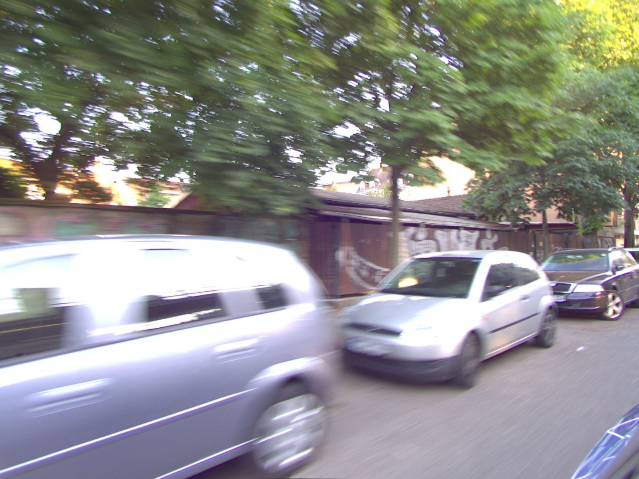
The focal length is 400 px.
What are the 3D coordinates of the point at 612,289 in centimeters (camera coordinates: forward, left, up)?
(811, -575, -94)

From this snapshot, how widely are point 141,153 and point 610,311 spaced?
9.17 metres

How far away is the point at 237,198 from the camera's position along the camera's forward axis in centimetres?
572

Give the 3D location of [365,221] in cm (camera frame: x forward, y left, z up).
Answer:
(985, -113, 42)

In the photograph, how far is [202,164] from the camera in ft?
16.5

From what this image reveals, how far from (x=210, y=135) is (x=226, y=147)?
0.26 meters

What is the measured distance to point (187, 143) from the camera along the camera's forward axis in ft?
16.9

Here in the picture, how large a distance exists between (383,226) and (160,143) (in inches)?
244

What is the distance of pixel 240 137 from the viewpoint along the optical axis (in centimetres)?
493

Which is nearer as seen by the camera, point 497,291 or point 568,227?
point 497,291

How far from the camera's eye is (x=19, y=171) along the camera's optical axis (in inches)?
295

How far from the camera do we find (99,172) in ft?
40.6

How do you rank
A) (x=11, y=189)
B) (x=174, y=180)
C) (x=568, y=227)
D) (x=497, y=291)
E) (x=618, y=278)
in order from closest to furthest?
(x=497, y=291) → (x=174, y=180) → (x=11, y=189) → (x=618, y=278) → (x=568, y=227)

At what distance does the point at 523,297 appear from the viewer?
17.6 ft

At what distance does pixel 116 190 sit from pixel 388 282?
32.8 ft

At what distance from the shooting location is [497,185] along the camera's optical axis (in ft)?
49.9

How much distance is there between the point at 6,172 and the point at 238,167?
5.42 m

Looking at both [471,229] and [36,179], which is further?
[471,229]

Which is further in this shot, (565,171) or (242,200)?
(565,171)

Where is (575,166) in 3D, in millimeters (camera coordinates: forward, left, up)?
(13976, -8733, 2414)

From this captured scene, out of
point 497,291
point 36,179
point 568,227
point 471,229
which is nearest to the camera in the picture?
point 497,291

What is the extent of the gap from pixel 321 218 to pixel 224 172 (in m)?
4.54

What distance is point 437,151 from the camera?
8.00 meters
